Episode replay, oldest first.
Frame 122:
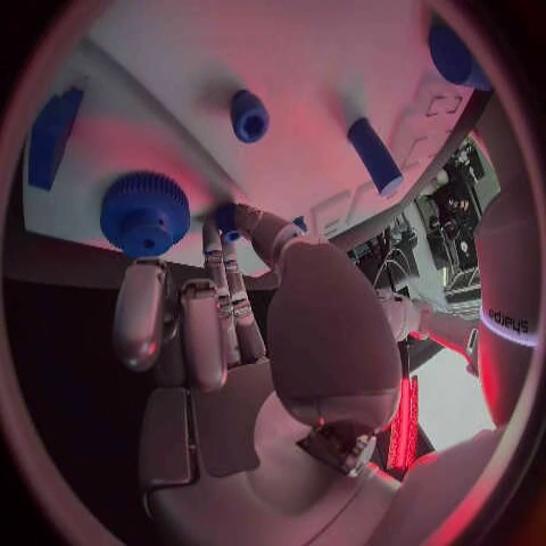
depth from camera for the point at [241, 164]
7.7 cm
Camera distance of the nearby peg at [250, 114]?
4.0 cm
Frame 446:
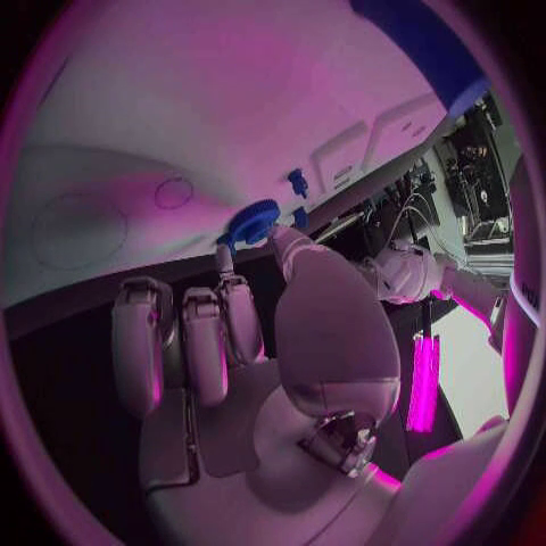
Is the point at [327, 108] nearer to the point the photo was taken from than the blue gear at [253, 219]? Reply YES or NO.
YES
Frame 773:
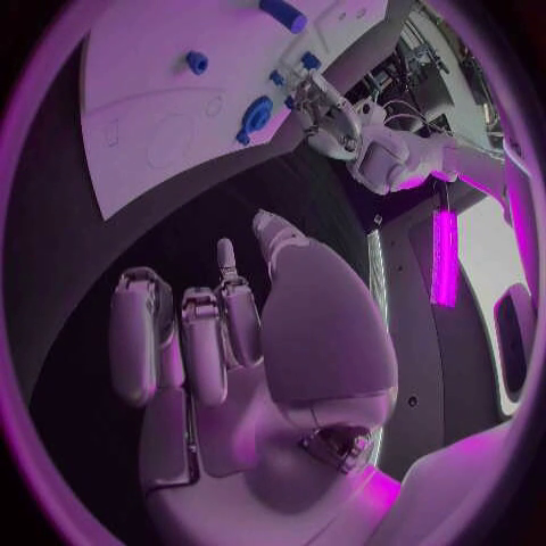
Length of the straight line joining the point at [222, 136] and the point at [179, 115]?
10.4 cm
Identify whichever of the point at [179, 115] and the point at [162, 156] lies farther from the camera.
the point at [162, 156]
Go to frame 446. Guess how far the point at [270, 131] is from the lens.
7.0 cm
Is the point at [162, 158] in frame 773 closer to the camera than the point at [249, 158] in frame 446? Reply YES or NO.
NO
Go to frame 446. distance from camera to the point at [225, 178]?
9.1 cm
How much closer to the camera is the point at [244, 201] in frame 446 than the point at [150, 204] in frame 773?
5.5 cm
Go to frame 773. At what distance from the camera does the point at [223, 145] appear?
22.6 cm
